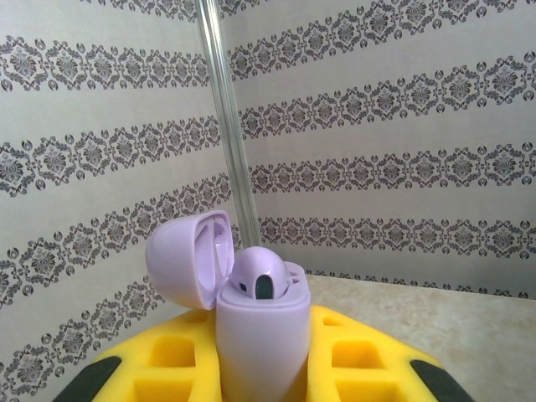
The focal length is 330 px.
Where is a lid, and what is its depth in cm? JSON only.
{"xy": [190, 250], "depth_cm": 7.2}
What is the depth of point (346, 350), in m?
0.073
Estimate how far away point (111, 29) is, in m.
0.553
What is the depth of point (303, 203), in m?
0.760
